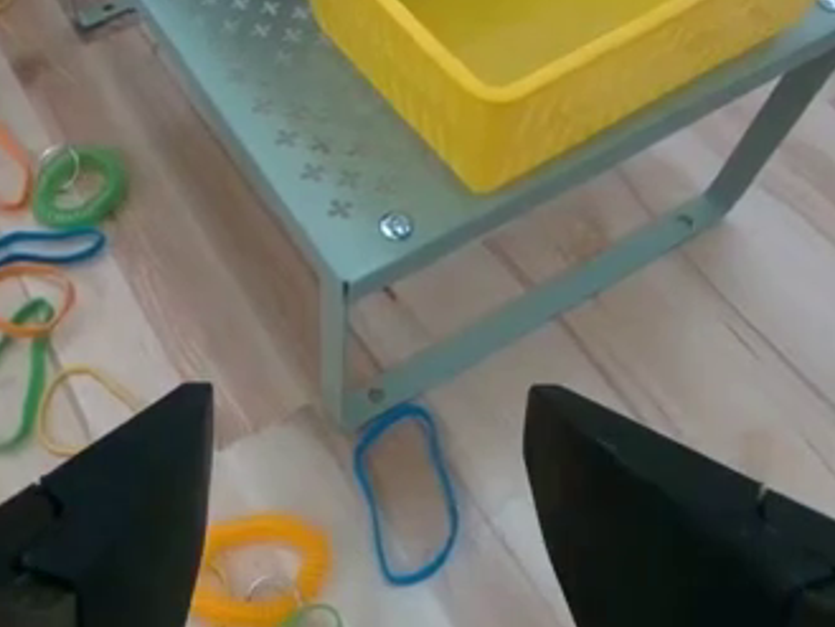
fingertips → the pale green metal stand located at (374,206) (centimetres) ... 14
